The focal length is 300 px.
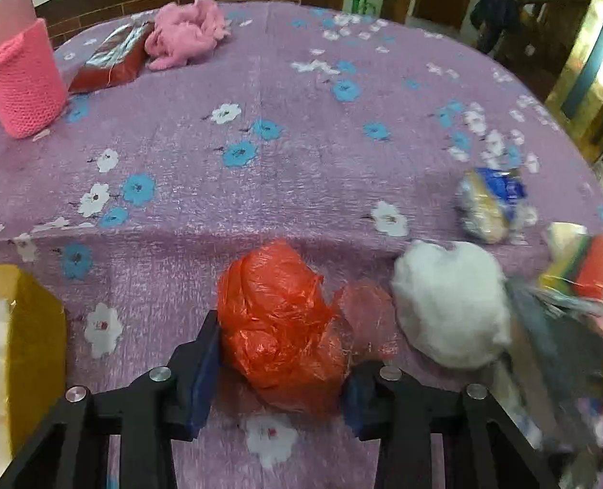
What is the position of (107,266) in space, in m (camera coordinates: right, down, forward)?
(-0.088, 0.010, 0.114)

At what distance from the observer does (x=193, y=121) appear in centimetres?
16.8

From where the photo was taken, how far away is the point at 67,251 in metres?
0.113

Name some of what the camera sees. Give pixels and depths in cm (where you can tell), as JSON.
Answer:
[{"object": "pink cloth", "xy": [188, 29], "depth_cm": 20.7}, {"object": "crumpled red plastic bag", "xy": [281, 326], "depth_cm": 8.9}, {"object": "purple flowered tablecloth", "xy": [271, 130], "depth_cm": 17.1}, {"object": "yellow box", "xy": [35, 346]}, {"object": "pink knitted sleeve", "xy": [16, 73]}, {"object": "dark red packet", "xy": [112, 58], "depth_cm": 18.1}]

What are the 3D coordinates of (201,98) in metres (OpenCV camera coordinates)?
(-0.068, -0.102, 0.181)

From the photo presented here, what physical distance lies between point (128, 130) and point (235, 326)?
0.496 feet

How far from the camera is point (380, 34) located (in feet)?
1.010

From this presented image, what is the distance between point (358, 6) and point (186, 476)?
1.295 meters

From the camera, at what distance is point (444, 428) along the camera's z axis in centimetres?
6.5

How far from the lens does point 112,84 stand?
0.182 meters

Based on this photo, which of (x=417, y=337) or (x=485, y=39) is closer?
(x=417, y=337)

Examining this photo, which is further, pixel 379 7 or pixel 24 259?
pixel 379 7

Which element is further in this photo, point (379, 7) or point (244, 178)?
point (379, 7)

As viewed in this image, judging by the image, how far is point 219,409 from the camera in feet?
0.314

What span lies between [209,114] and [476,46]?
10.633 feet

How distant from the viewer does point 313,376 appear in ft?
0.268

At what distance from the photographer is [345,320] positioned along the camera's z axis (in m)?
0.094

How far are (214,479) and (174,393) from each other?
0.048 metres
